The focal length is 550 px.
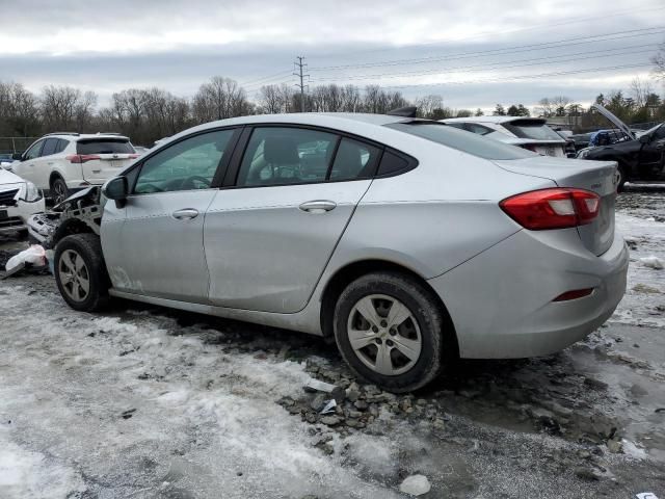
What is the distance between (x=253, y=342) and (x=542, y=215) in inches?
89.0

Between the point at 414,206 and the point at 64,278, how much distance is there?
3.45 metres

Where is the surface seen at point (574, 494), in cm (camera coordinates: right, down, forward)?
(102, 103, 234)

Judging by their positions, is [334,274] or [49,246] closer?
[334,274]

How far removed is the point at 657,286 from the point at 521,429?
315 centimetres

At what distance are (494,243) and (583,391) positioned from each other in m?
1.23

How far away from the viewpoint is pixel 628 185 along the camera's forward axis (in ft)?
45.8

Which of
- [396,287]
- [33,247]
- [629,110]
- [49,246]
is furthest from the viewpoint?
[629,110]

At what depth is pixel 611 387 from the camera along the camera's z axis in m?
3.29

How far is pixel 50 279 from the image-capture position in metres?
6.14

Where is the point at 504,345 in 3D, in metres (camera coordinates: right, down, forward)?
(0.87, 0.48, 2.80)

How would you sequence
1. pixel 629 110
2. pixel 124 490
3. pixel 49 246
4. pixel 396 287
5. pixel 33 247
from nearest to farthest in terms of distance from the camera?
pixel 124 490, pixel 396 287, pixel 49 246, pixel 33 247, pixel 629 110

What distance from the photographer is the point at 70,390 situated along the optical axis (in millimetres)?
3363

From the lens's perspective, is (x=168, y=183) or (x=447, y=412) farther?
(x=168, y=183)

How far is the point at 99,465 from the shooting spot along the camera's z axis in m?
2.61

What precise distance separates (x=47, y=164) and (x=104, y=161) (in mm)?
1484

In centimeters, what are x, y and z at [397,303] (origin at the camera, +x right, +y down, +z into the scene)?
(35, 29, 301)

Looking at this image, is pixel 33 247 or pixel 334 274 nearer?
pixel 334 274

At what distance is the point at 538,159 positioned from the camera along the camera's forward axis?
3.28 metres

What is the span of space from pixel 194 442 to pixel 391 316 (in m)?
1.21

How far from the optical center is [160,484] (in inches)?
96.8

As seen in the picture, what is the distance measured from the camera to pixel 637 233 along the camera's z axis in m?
7.59

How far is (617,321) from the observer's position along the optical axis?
14.3 feet
